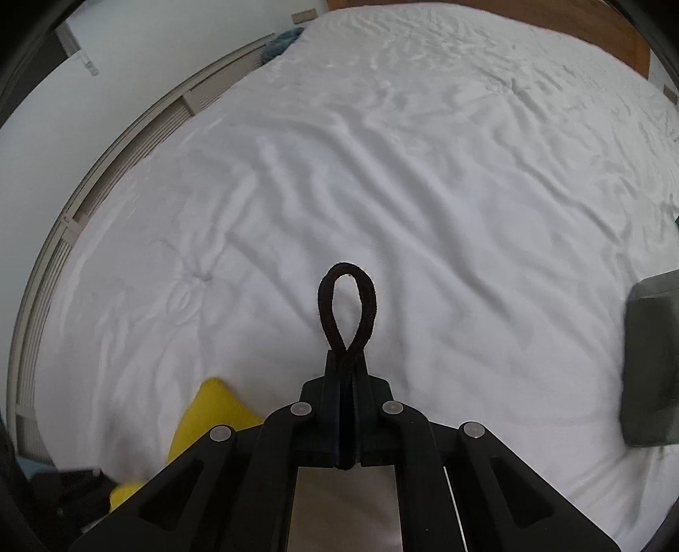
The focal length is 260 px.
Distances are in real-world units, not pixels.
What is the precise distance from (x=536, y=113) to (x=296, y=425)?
31.3cm

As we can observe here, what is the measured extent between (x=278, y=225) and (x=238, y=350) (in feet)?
0.241

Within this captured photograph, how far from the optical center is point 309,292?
127mm

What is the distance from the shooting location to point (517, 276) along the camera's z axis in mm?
104

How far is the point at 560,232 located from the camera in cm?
10.9

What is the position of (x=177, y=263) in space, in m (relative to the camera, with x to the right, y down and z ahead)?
(-0.114, -0.015, 0.156)

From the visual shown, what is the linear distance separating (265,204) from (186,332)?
0.303 ft

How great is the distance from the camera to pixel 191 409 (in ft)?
0.339

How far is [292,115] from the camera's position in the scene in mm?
231

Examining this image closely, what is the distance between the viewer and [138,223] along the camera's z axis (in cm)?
19.6

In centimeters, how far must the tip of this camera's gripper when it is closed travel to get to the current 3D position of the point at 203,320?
8.1

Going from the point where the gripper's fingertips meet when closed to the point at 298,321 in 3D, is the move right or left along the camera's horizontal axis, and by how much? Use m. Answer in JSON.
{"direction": "left", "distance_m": 0.022}

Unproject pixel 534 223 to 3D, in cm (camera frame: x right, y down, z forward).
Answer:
(10.4, -3.4, 11.5)

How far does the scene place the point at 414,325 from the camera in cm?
10.7

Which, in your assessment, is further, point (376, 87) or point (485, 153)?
point (376, 87)

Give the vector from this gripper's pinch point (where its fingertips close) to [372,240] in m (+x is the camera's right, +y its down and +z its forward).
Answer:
(0.013, -0.058, 0.001)

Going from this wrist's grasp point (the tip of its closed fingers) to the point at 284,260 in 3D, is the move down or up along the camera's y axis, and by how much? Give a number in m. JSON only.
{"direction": "up", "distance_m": 0.050}

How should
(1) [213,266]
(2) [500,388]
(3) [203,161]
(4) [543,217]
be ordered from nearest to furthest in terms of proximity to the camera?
(2) [500,388] → (4) [543,217] → (1) [213,266] → (3) [203,161]

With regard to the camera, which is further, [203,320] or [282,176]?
[282,176]

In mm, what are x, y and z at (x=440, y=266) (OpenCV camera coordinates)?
(44, -9, 116)

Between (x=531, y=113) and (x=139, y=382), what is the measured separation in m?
0.389

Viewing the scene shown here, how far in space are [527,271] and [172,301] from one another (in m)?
0.198

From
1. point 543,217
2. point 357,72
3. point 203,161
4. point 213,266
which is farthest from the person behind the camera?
point 357,72

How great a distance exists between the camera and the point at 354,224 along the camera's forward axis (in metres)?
0.137

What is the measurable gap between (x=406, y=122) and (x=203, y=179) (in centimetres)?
18.0

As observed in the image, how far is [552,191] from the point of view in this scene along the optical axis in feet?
0.403

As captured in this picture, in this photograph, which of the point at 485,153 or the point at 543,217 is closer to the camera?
the point at 543,217
